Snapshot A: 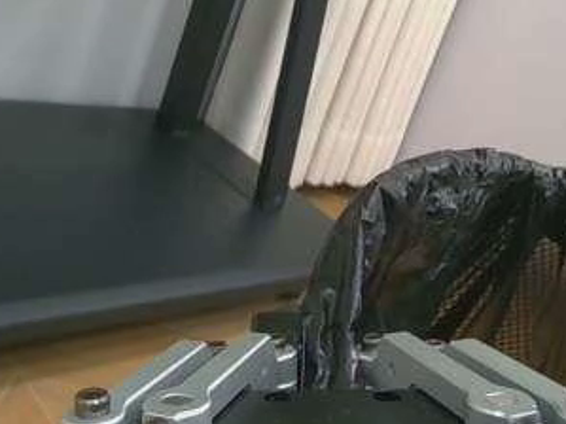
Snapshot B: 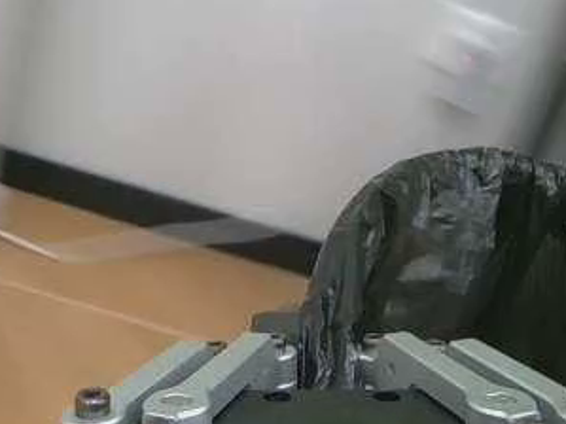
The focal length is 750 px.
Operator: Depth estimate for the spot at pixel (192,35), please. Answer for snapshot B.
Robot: 0.994 metres.
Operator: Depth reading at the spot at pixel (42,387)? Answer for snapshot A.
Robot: 0.654 metres.
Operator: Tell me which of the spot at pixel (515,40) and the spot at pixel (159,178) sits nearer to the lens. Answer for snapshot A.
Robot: The spot at pixel (159,178).
